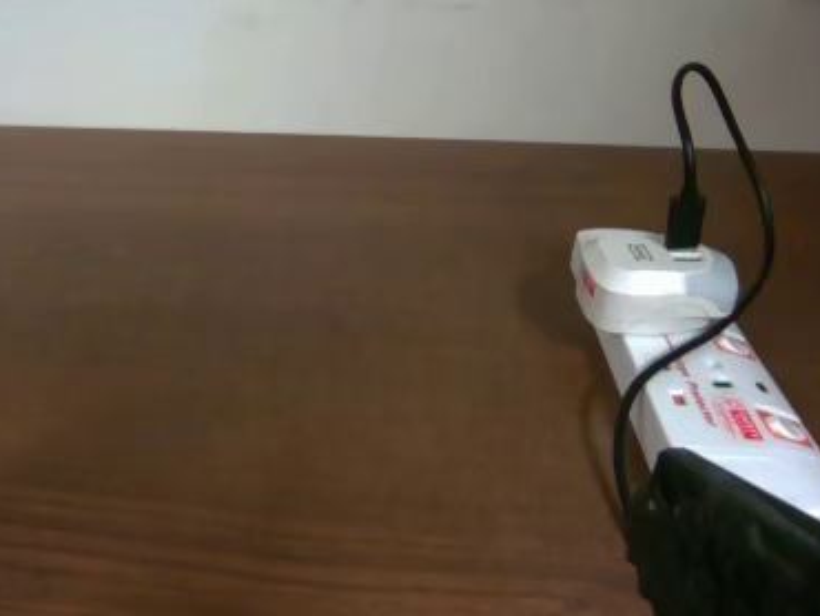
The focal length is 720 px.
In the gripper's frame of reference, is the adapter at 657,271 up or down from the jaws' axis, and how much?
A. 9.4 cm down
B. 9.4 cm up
A.
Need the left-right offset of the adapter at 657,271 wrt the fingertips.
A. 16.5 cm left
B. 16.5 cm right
B.
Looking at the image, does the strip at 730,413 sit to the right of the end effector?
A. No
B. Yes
B.
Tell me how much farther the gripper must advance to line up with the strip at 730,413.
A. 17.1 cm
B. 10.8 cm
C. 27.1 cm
A.
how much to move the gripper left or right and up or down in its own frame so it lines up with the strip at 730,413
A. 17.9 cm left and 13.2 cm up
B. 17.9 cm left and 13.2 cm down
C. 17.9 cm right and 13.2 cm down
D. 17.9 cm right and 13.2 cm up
C.
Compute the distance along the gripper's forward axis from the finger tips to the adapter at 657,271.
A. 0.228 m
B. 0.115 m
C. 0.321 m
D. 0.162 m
A.
